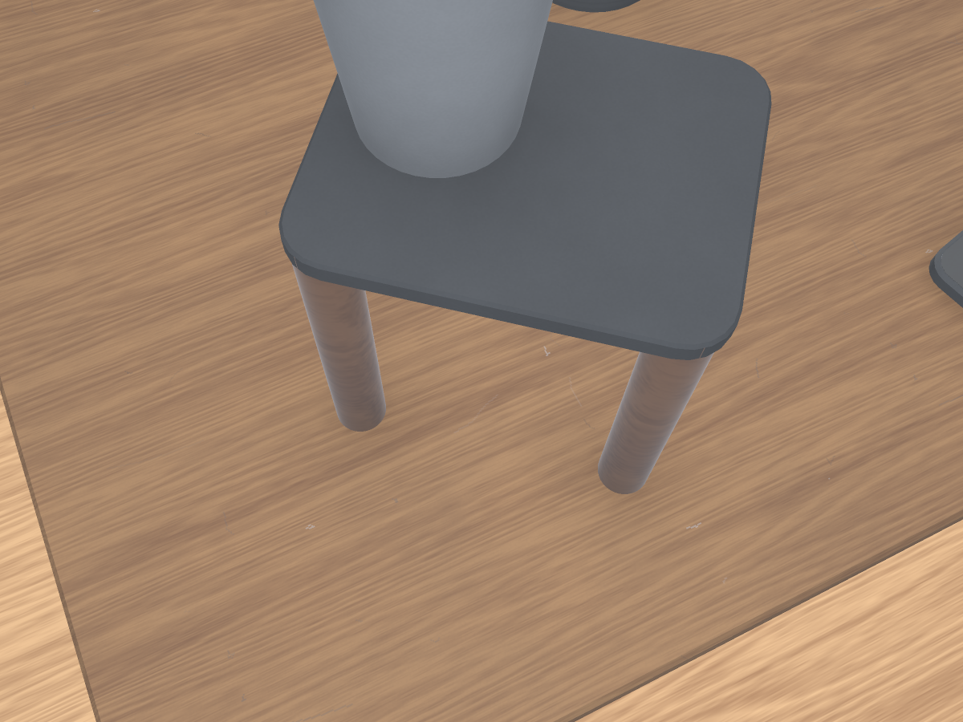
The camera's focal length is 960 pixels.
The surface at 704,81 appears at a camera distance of 0.28 metres.
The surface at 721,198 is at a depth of 0.26 metres.
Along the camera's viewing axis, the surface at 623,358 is 0.37 metres out.
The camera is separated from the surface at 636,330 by 0.24 metres.
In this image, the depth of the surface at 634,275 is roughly 0.25 metres.
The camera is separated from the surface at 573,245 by 0.26 metres.
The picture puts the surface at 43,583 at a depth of 1.05 metres.
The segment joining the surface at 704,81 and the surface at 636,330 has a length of 0.09 metres.
